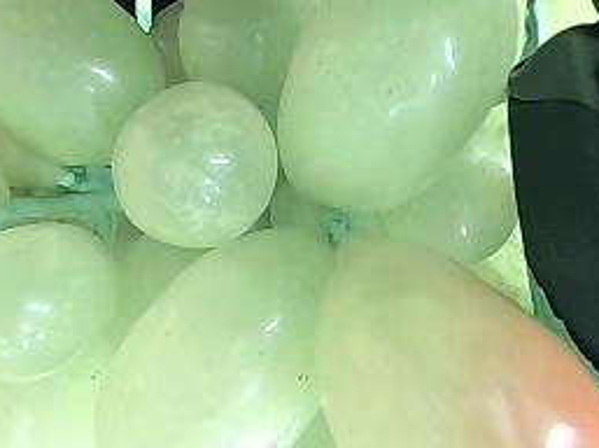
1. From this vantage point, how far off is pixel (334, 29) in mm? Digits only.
77
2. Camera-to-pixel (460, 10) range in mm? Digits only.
72
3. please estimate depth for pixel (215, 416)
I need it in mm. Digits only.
78
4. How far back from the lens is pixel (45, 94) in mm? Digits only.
86
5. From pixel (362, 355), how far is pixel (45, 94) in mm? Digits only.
50
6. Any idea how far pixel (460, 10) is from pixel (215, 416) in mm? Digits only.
50
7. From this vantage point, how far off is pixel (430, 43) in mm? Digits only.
73
